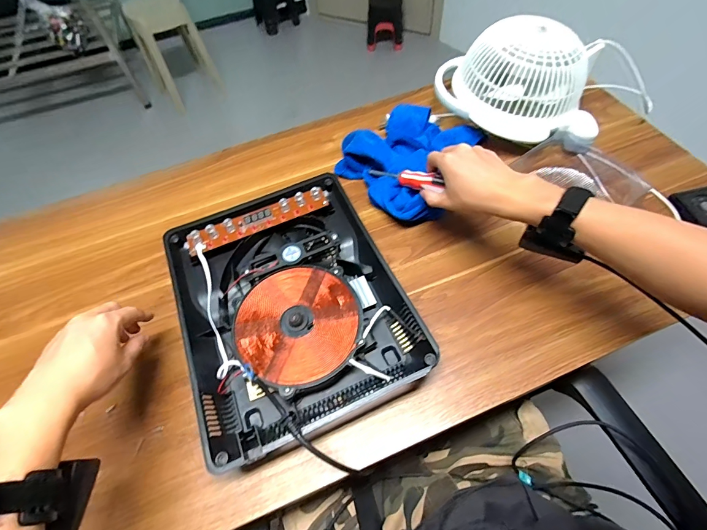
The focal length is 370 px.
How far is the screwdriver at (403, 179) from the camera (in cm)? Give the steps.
Edges: (370, 175), (444, 182)
Actual span across the line of sight ≈ 11.5 cm
Apparent span = √((444 − 370)² + (182 − 175)²) = 74 px
Distance from the camera = focal length × actual span ÷ apparent span = 370 × 11.5 ÷ 74 = 57.5 cm
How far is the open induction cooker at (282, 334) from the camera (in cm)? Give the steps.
Edges: (198, 427), (435, 340)
Actual span across the line of sight ≈ 33.8 cm
Apparent span = √((435 − 198)² + (427 − 340)²) = 252 px
Distance from the camera = focal length × actual span ÷ apparent span = 370 × 33.8 ÷ 252 = 49.6 cm
